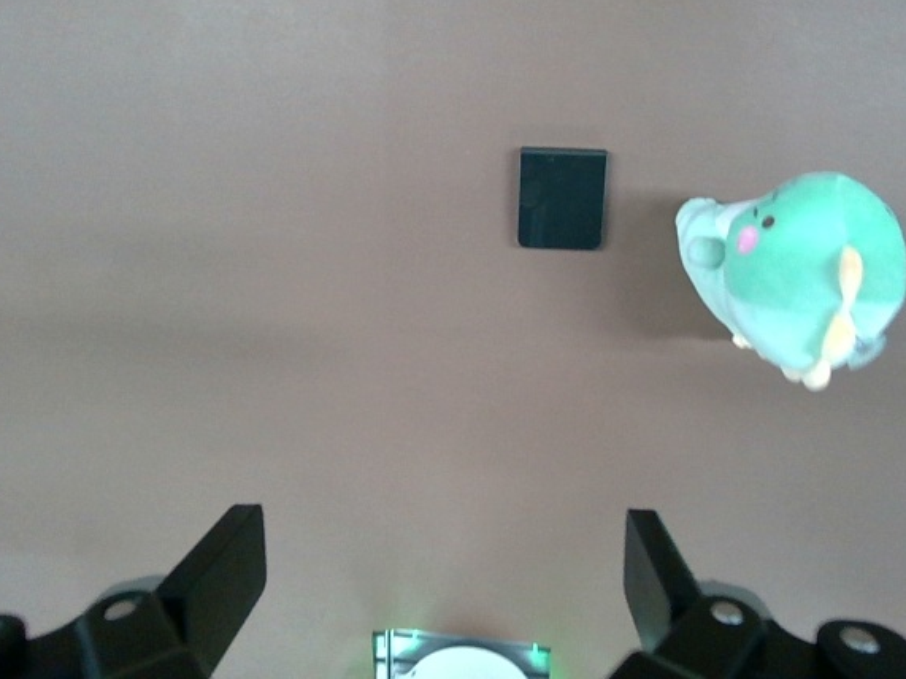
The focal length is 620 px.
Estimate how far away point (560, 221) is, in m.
0.534
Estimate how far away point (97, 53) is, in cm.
52.3
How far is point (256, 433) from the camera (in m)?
0.622
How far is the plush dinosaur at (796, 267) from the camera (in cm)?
38.4
